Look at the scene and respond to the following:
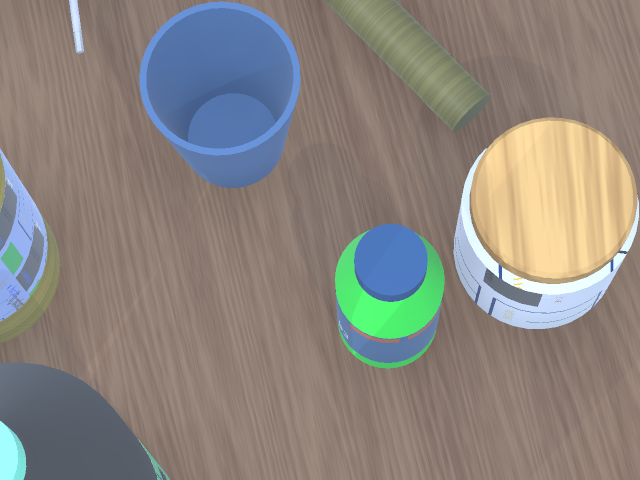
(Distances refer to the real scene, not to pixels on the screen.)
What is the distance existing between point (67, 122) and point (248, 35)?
11.7 cm

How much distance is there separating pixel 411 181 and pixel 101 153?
0.149m

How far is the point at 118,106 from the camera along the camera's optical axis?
97.0 cm

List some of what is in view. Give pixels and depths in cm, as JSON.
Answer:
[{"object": "bottle", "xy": [388, 295], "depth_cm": 81.8}]

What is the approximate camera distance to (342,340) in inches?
37.05

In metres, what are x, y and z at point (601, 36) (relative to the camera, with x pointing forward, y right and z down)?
(0.973, 0.136, -0.098)

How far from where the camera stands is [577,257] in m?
0.841

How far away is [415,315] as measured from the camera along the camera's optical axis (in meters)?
0.847

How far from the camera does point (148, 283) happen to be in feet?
3.115

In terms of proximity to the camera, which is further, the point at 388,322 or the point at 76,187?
the point at 76,187

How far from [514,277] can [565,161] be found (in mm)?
54

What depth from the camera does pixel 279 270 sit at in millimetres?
949

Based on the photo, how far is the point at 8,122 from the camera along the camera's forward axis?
96.9cm

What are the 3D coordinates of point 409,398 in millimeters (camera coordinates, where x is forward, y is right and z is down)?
(934, 41, 73)

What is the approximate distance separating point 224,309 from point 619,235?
20.2cm

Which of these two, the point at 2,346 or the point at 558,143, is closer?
the point at 558,143

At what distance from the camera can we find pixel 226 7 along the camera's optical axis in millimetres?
881
